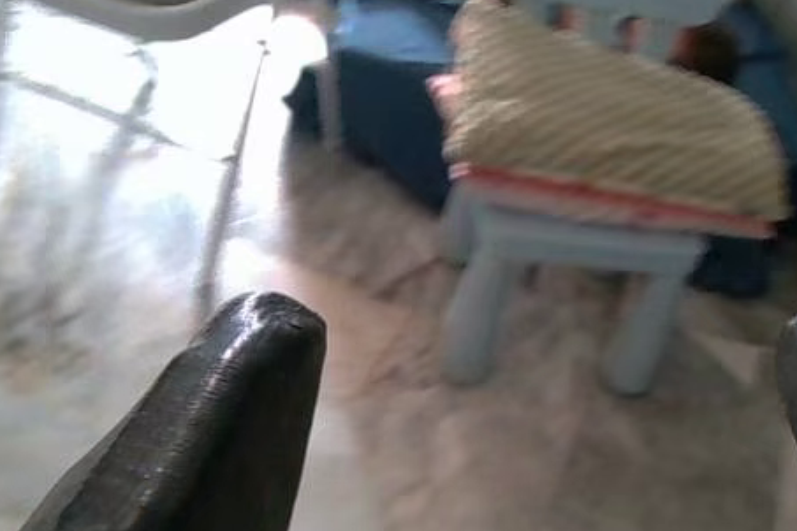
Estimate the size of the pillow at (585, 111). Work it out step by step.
Actual span ≈ 39.8 cm
Opposite edges: (461, 84), (778, 155)
Span in the image = √((778 - 461)² + (155 - 84)²) = 325 px
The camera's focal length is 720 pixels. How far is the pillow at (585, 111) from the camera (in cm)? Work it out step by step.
Distance from the camera = focal length · actual span / span in the image = 720 · 39.8 / 325 = 88.2 cm
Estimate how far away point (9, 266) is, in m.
0.985
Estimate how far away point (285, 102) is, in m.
1.264
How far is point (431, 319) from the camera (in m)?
1.082
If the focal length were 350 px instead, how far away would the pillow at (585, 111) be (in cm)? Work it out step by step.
Distance from the camera = focal length · actual span / span in the image = 350 · 39.8 / 325 = 42.9 cm
